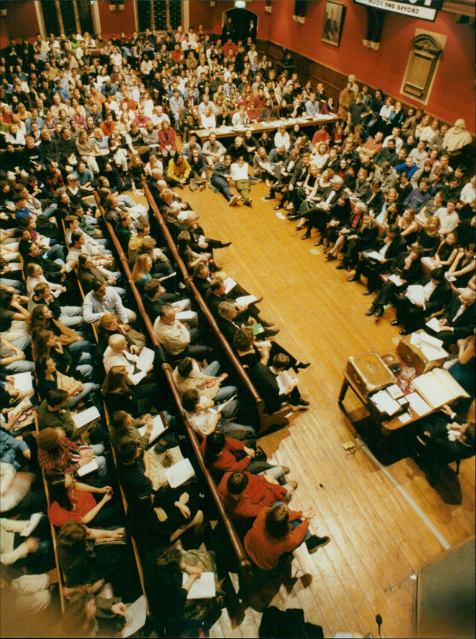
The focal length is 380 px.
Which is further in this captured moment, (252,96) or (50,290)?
(252,96)

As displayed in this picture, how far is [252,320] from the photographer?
15.5 feet

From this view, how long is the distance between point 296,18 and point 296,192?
8.20 meters

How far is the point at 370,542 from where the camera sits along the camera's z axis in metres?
2.94

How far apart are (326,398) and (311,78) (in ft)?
38.2

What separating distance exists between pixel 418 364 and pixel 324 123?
8.35 meters

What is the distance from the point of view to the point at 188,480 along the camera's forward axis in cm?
292

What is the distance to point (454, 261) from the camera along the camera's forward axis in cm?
441

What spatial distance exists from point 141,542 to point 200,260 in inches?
129

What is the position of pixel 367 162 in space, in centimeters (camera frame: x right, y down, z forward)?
(223, -270, 649)

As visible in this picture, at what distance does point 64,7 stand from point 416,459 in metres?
17.9

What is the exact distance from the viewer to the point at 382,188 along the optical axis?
660 centimetres

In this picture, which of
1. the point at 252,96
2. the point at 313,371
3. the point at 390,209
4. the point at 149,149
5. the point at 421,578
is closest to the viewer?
the point at 421,578

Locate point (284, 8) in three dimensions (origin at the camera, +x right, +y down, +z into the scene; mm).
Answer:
(1512, -10071, 12164)

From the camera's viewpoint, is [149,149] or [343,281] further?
[149,149]

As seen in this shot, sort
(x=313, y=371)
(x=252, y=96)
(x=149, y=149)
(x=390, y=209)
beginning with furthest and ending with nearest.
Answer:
1. (x=252, y=96)
2. (x=149, y=149)
3. (x=390, y=209)
4. (x=313, y=371)

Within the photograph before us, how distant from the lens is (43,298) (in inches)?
149

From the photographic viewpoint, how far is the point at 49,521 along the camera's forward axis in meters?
2.67

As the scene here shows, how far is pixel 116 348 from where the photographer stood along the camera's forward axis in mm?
3338

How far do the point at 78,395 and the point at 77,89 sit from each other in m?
9.49

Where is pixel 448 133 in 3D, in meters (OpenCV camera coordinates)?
(3.20, -2.84, 5.72)

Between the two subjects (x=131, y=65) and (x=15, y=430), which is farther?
(x=131, y=65)

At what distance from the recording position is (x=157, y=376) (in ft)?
11.8
